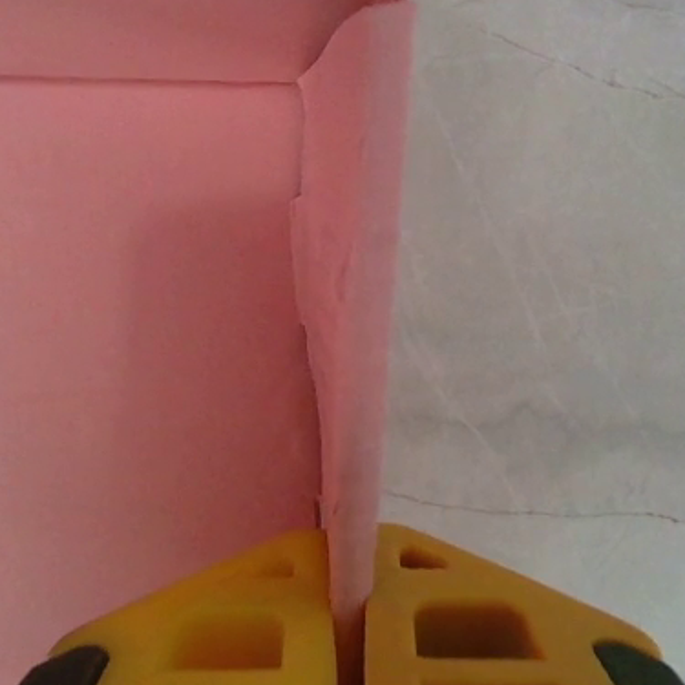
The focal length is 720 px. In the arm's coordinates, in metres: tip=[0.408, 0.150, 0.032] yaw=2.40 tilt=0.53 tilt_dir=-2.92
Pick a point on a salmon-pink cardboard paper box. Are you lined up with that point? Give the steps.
Salmon-pink cardboard paper box: at (81, 103)
Going straight down, the gripper lands at: (309, 524)
Error right in the image ≈ -0.032 m
Error up in the image ≈ 0.062 m
Image right, in the arm's axes = (cos(yaw), sin(yaw)) = (cos(2.40), sin(2.40)) = (-0.737, 0.675)
Image up, in the arm's axes = (-sin(yaw), cos(yaw)) = (-0.675, -0.737)
Move = error right × image right + error up × image up = -0.032 × (-0.737, 0.675) + 0.062 × (-0.675, -0.737) = (-0.018, -0.067) m
Goal = tip + move = (0.408, 0.150) + (-0.018, -0.067) = (0.390, 0.083) m
Length of the move = √((-0.018)² + (-0.067)²) = 0.069 m
Lined up (within 0.02 m)? 0.069 ≥ 0.02, so no
